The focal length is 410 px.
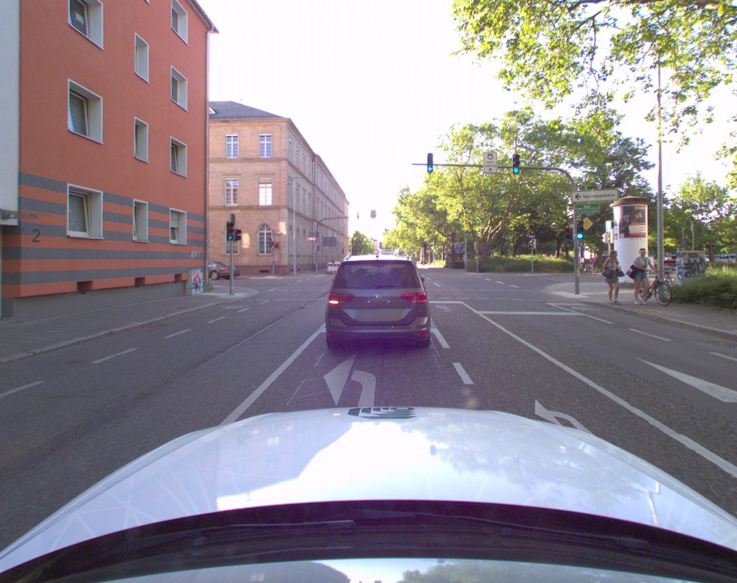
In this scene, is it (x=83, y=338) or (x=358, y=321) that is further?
(x=83, y=338)

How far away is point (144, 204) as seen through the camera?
14.1 m

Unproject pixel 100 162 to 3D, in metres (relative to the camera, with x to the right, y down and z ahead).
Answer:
(-7.81, -3.72, 11.66)

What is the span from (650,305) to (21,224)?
1685 cm

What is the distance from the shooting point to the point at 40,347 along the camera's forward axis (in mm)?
7454

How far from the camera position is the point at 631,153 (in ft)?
118

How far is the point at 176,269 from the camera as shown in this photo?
16175mm

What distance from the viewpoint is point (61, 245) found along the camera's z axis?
10466 millimetres

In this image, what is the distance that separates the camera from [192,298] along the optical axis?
1625 centimetres

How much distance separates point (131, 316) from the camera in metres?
10.9

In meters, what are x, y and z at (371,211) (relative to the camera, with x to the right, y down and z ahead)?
(0.26, -7.62, 38.47)

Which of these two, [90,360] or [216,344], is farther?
[216,344]

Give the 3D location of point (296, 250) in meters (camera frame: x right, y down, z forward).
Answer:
(-6.99, -3.98, 39.26)

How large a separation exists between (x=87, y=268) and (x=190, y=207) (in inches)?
251

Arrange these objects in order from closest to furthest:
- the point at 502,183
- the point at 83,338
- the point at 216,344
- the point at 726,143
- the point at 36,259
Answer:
1. the point at 216,344
2. the point at 83,338
3. the point at 36,259
4. the point at 726,143
5. the point at 502,183

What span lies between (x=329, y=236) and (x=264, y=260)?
911 inches

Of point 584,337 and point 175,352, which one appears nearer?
point 175,352

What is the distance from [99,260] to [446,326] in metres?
10.1

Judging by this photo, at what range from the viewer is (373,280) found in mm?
6313

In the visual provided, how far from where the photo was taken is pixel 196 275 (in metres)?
17.6

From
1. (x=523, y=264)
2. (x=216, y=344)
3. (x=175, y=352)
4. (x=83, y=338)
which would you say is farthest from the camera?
(x=523, y=264)

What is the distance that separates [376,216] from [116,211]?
90.9 feet

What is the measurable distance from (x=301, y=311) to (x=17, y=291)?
263 inches
